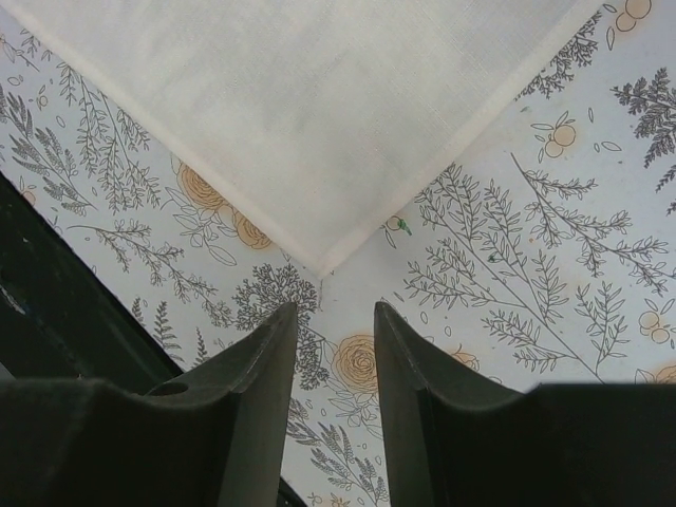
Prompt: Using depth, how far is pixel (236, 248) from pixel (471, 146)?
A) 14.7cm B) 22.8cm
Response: A) 14.7cm

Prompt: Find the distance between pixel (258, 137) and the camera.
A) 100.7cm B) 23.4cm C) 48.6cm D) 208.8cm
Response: B) 23.4cm

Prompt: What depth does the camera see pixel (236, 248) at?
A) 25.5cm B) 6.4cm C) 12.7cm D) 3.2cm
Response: A) 25.5cm

